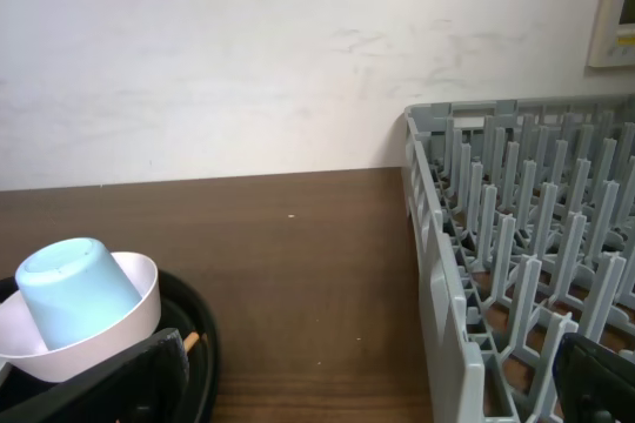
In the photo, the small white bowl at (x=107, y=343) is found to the left of the gripper.
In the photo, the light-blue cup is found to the left of the gripper.
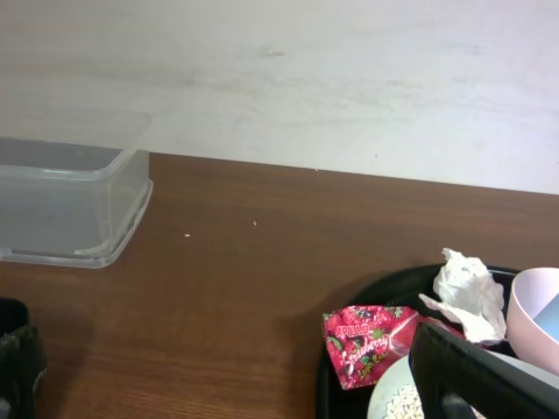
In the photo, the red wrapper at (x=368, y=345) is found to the right of the gripper.
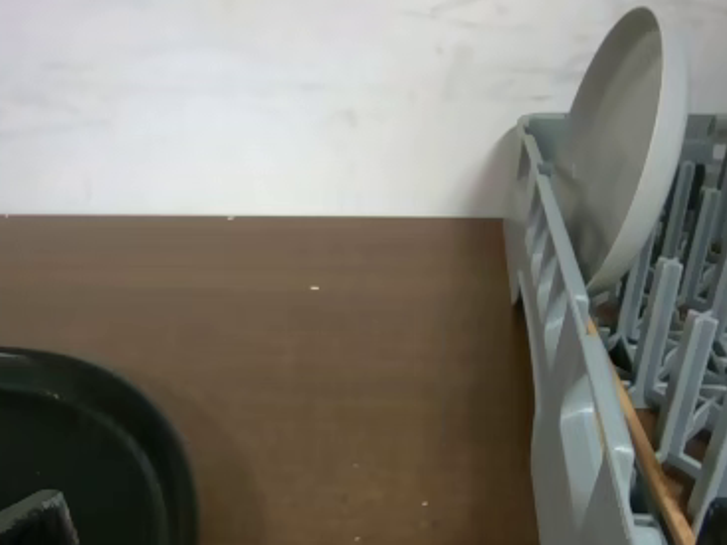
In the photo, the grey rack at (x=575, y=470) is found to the right of the gripper.
